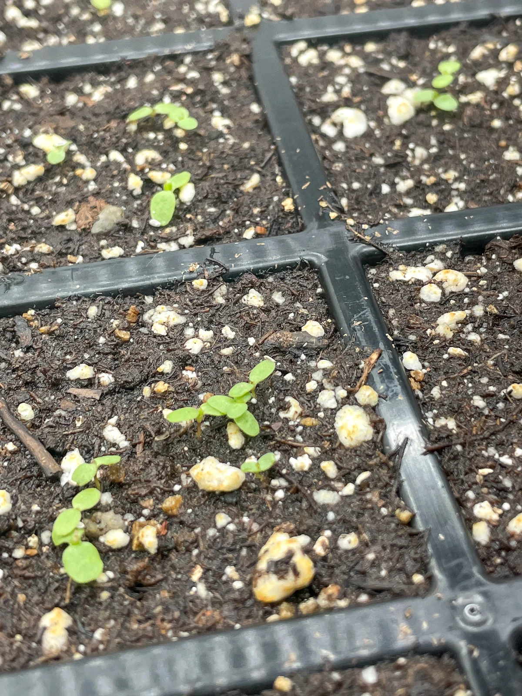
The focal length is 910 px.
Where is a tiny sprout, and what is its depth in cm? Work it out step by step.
Pixel: (70, 520)
Opposite edges: (75, 581), (92, 460)
Span in the image = sqrt((92 - 75)^2 + (581 - 460)^2) = 122 px
True span ≈ 1.4 cm
Distance from the camera = focal length * true span / span in the image = 910 * 1.4 / 122 = 10.4 cm
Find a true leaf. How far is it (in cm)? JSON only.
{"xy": [82, 562], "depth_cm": 10.2}
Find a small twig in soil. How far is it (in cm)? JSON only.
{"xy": [292, 443], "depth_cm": 11.3}
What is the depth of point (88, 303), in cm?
12.6
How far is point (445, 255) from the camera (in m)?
0.130
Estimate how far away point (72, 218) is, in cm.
13.6
